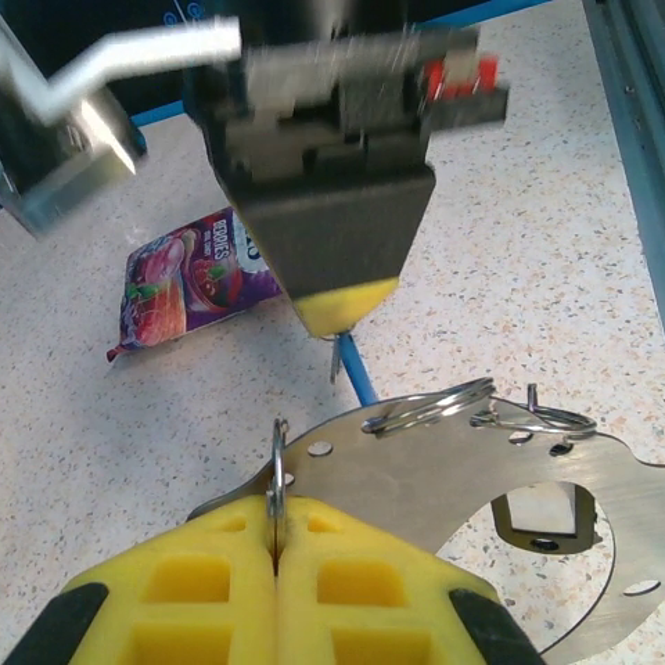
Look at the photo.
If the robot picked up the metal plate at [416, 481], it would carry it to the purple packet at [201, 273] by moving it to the left in the frame.
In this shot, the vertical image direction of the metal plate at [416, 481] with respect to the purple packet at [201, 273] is down.
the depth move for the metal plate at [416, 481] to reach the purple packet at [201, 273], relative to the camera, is farther
